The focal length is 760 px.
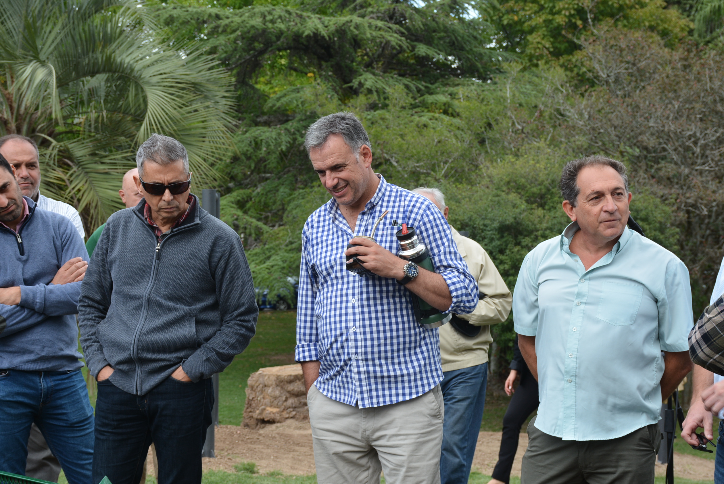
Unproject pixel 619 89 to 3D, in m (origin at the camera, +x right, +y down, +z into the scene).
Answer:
(4.92, -2.91, 14.65)

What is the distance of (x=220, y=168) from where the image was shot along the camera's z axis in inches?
584

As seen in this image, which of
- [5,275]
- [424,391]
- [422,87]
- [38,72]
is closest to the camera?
[424,391]

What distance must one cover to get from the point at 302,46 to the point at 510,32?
843 cm

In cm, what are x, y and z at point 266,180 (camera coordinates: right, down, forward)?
(-231, -147, 1811)

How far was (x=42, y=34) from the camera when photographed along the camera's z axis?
29.9 ft

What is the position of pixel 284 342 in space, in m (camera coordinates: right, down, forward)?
(-2.31, 3.00, 22.48)

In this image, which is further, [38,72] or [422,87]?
[422,87]

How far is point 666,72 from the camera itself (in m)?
13.8

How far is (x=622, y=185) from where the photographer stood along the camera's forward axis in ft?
10.4

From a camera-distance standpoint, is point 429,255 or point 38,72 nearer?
point 429,255

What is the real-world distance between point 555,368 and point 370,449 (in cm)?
85

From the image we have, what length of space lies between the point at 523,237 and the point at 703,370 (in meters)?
9.23

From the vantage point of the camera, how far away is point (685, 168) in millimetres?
13129

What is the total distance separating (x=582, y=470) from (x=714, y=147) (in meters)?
11.5

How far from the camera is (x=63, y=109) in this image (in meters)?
9.38

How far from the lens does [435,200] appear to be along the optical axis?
4851 millimetres

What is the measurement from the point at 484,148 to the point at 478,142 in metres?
0.24

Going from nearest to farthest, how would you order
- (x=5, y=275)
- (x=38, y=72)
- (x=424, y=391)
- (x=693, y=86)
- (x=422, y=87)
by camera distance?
1. (x=424, y=391)
2. (x=5, y=275)
3. (x=38, y=72)
4. (x=693, y=86)
5. (x=422, y=87)

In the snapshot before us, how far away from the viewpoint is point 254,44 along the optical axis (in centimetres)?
1810

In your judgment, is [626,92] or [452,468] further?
[626,92]

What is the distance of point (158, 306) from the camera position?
3178 millimetres

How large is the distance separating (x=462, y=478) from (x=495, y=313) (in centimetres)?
102
